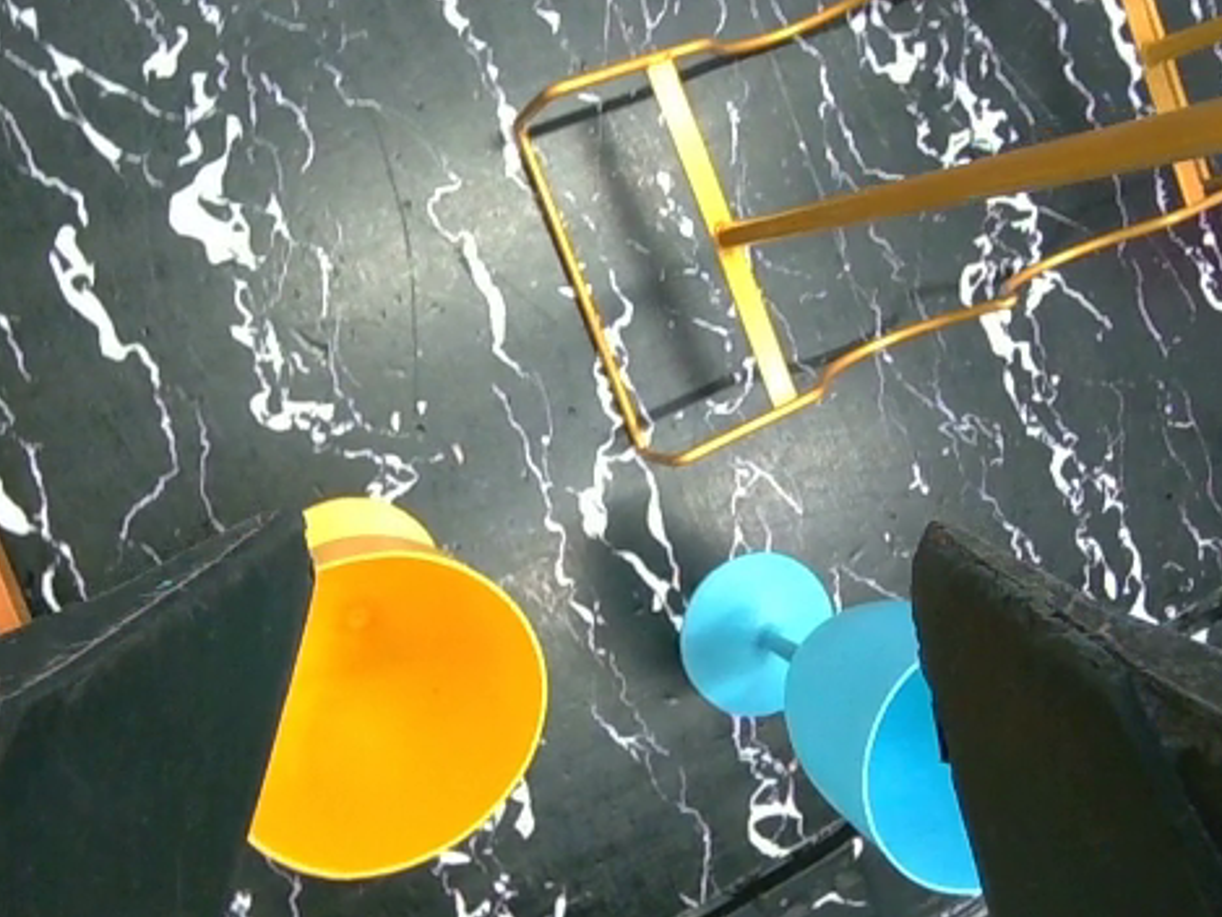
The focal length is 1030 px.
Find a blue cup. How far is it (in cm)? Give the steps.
Position in the image: (858, 696)
Edge pixels: (837, 616), (900, 872)
Apparent size = √((900 - 837)² + (872 - 616)²) = 264 px
True size ≈ 7.8 cm
Distance = focal length · true size / apparent size = 1030 · 7.8 / 264 = 30.4 cm
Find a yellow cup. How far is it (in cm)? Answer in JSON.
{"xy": [418, 691], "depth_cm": 32.2}
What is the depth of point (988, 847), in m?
0.117
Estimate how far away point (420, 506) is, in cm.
41.7
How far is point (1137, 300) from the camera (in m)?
0.519
